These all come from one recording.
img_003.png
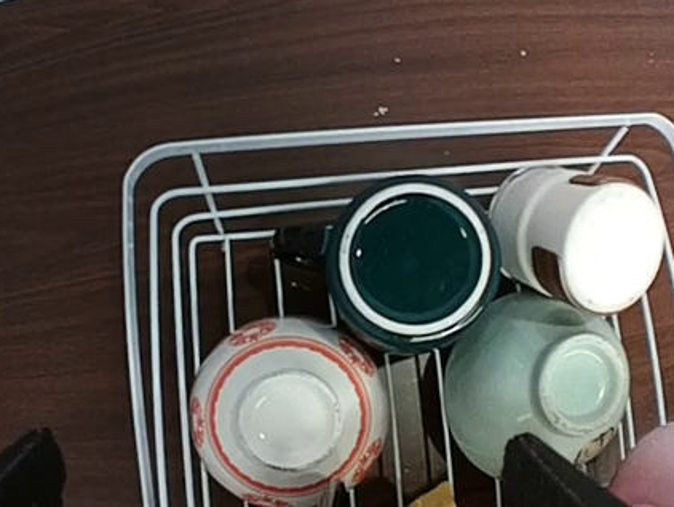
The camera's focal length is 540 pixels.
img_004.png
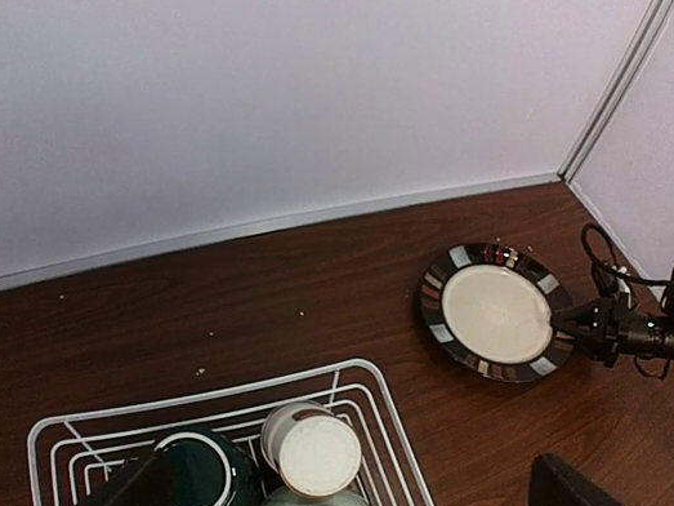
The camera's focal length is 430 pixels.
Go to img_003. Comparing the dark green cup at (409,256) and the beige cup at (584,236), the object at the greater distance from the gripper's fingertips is the beige cup.
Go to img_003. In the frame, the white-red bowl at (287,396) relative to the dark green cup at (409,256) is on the left.
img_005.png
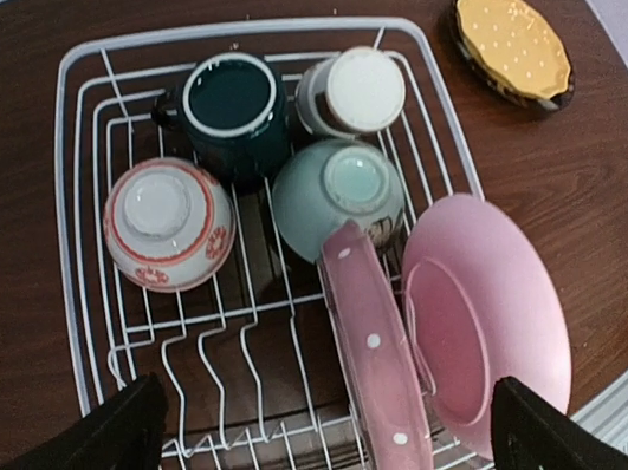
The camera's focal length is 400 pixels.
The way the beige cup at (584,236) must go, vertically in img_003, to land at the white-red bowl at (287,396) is down.
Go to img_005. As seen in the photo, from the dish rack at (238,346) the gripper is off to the right.
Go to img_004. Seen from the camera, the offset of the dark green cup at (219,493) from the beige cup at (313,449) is 0.07m left, 0.03m down and 0.03m back.
